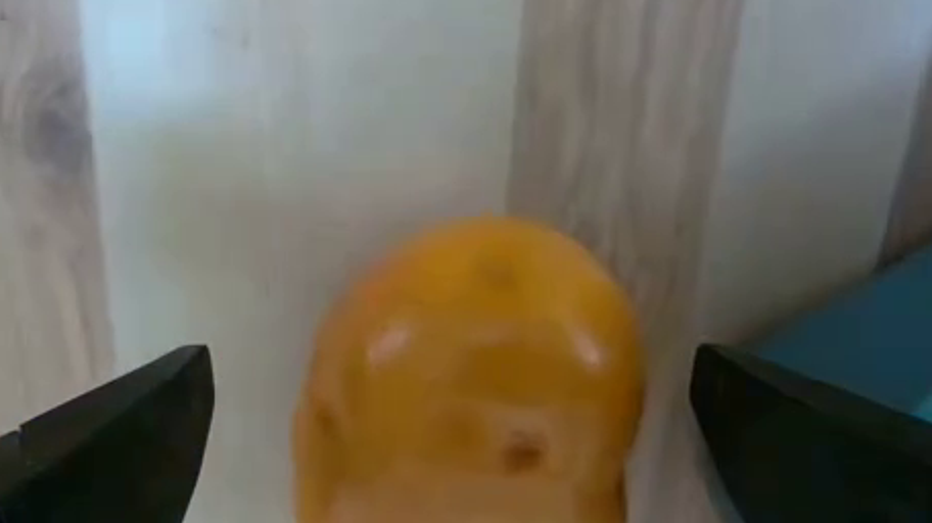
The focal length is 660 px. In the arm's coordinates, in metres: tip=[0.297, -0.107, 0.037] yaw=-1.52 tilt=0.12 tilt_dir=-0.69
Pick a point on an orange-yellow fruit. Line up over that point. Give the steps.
Orange-yellow fruit: at (473, 409)
Where the gripper would land: (453, 381)
Error right in the image ≈ 0.001 m
Error up in the image ≈ 0.000 m
Image right, in the arm's axes = (cos(yaw), sin(yaw)) = (cos(-1.52), sin(-1.52)) = (0.051, -0.999)
Image up, in the arm's axes = (-sin(yaw), cos(yaw)) = (0.999, 0.051)
Move = error right · image right + error up · image up = 0.001 · (0.051, -0.999) + 0.000 · (0.999, 0.051) = (0.000, -0.001) m
Target = tip + move = (0.297, -0.107) + (0.000, -0.001) = (0.297, -0.108) m
Distance to move = √(0.000² + (-0.001)²) = 0.001 m
Lined up already (within 0.02 m)? 0.001 < 0.02, so yes
